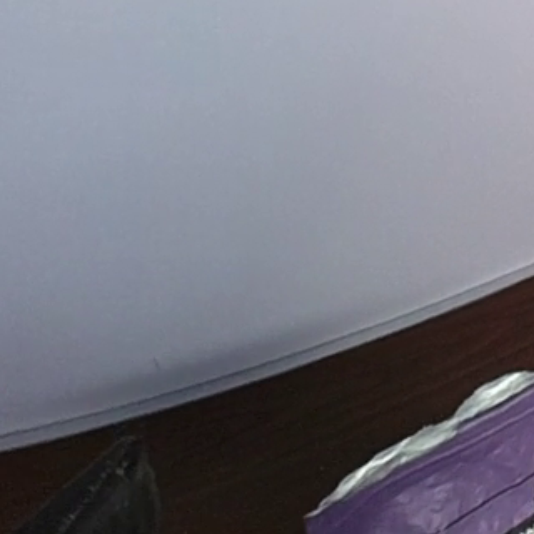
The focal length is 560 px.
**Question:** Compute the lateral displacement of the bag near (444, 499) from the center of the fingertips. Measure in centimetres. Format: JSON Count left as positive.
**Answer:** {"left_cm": -3.9}

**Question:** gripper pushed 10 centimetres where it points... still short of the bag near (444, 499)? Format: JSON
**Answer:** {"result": false}

